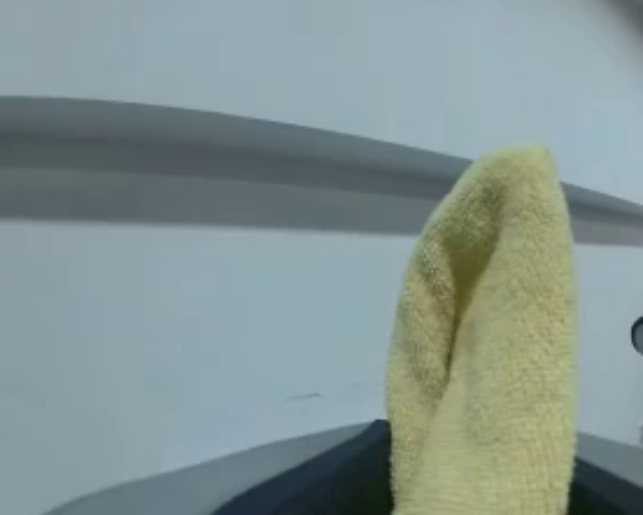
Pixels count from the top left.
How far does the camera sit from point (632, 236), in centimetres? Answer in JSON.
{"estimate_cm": 123.0}
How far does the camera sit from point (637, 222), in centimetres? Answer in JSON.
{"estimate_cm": 126.5}
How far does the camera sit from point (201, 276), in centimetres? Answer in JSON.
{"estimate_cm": 68.9}
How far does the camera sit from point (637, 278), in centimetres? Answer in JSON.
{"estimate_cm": 120.2}
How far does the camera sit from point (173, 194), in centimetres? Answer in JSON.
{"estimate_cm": 68.9}
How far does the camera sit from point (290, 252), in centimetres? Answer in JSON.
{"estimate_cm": 74.7}
